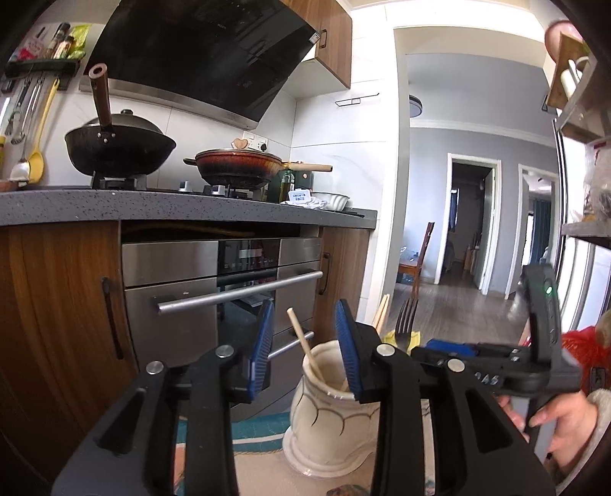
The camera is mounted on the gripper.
nearer item, the chopstick jar at <324, 412> vs point <364, 125>: The chopstick jar at <324, 412>
point <291, 433> distance from the chopstick jar at <324, 412>: 4.4 in
farther from camera (point <191, 202> vs point <302, 47>): Point <302, 47>
point <470, 180> camera distance: 146.1 in
